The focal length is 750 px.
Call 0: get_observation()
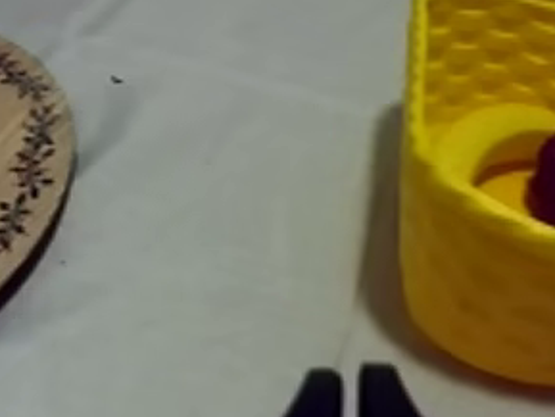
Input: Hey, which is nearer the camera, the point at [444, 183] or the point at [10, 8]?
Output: the point at [444, 183]
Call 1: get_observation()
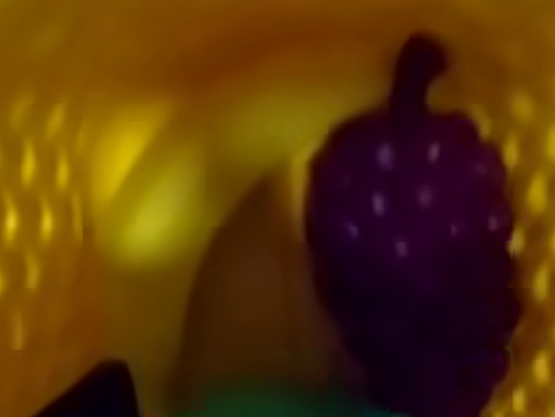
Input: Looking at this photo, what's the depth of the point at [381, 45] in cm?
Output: ~21.7 cm
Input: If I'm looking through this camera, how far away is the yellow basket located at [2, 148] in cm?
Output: ~16.5 cm
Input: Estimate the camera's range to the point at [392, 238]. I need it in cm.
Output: ~20.8 cm
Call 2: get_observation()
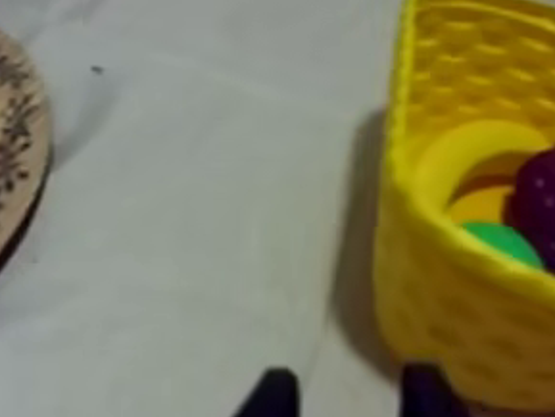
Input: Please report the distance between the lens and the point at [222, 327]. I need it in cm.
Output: ~33.5 cm
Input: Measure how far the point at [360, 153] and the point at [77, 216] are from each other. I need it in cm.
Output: ~16.8 cm
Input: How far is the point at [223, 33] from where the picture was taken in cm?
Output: ~49.2 cm
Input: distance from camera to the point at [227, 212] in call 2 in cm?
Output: ~38.4 cm
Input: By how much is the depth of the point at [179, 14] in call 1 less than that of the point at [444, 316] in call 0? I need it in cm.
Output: 12.5 cm
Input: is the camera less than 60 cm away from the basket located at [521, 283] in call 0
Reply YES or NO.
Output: YES
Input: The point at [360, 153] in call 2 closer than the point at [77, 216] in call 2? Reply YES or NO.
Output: NO
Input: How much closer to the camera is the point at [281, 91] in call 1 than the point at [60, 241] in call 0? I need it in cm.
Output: 13.4 cm
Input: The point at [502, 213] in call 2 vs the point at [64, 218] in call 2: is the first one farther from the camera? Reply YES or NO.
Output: YES
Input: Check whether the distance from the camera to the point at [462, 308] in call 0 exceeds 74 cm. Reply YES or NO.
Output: NO
